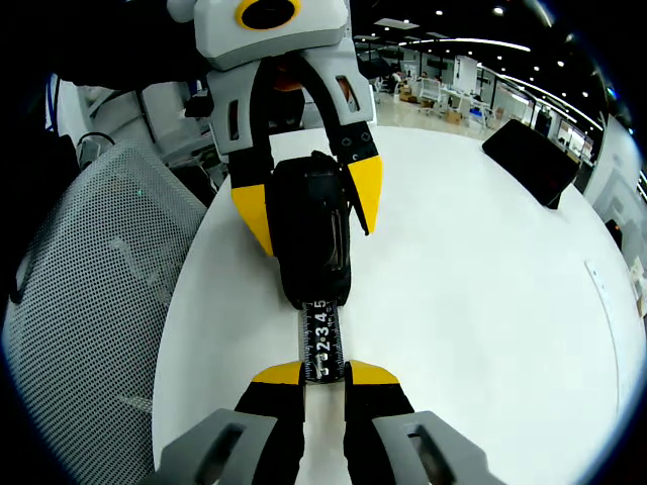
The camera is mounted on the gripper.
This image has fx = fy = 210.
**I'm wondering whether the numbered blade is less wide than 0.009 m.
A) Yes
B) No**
B)

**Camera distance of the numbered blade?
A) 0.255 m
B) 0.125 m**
B)

